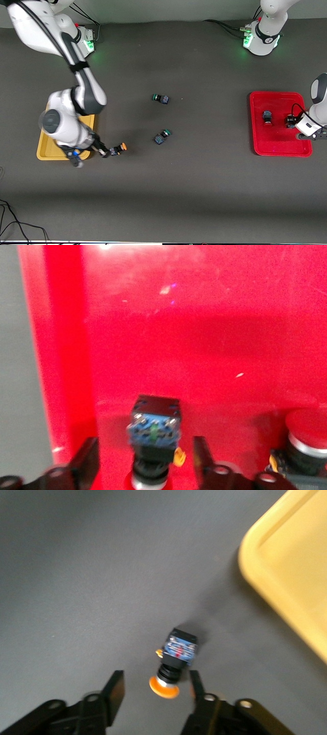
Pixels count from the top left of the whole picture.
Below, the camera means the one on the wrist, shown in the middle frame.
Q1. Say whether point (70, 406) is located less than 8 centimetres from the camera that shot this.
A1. no

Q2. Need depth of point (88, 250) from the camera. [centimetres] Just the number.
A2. 15.5

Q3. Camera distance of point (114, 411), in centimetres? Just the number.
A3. 19.7

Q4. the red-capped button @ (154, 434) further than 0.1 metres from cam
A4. yes

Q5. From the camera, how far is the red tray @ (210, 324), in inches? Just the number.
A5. 6.6

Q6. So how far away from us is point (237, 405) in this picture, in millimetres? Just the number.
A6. 189

